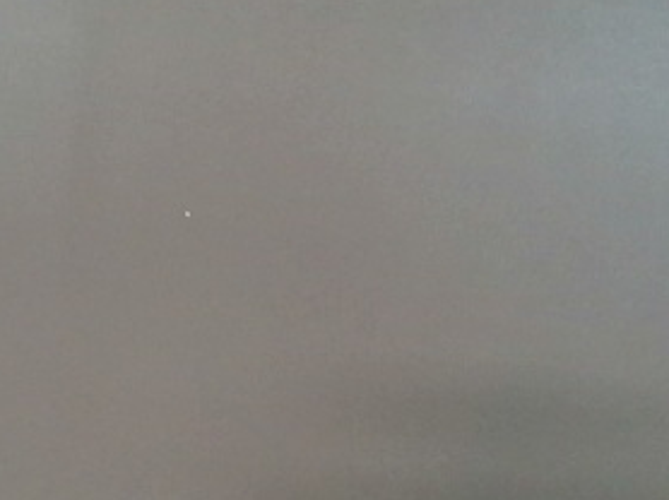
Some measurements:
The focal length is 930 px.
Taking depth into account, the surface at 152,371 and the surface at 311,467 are 12.5 cm apart.
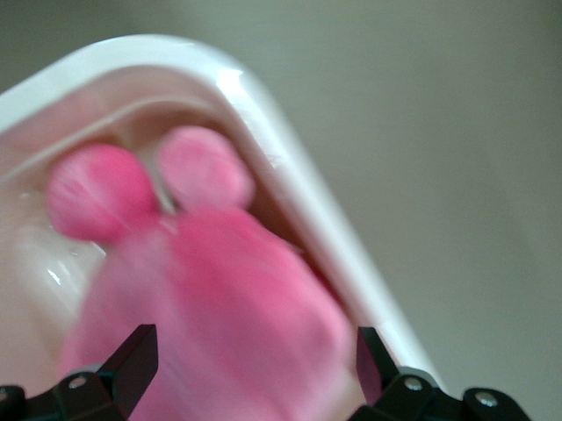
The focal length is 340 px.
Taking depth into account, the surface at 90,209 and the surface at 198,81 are 12.9 cm apart.
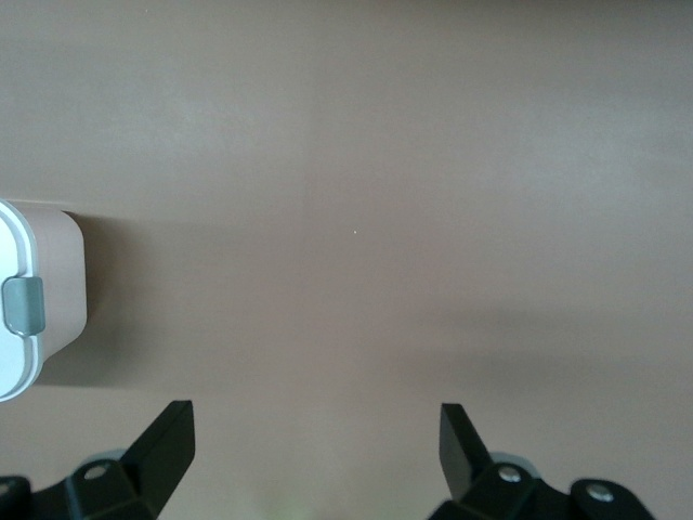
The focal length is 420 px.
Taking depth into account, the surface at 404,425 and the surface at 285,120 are 48.2 cm apart.
